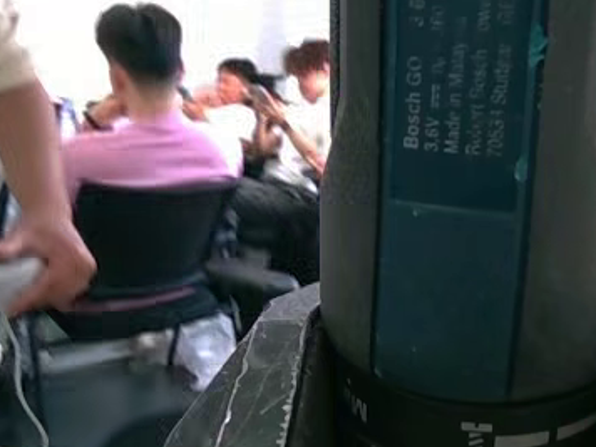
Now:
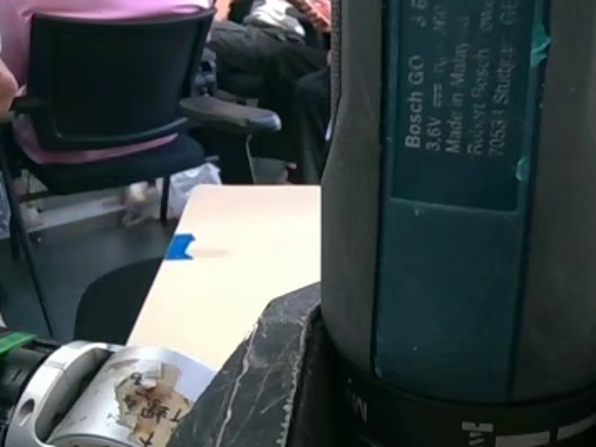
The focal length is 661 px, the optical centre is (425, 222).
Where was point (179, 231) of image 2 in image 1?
hidden
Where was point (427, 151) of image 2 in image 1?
moved
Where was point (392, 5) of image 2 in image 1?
on the gripper
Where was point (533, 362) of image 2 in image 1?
on the gripper
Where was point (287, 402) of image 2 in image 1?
on the gripper
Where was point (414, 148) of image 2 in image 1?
moved
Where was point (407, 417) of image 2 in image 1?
on the gripper
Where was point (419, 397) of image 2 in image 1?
on the gripper
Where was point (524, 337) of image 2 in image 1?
on the gripper
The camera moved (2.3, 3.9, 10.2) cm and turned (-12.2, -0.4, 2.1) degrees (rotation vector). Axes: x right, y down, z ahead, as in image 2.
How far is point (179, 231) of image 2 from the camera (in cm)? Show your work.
Same point in image 1: hidden, so can't triangulate
Estimated depth ≈ 53.5 cm
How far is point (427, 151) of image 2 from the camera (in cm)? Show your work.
Same point in image 1: it moved, so can't triangulate
Estimated depth ≈ 6.3 cm
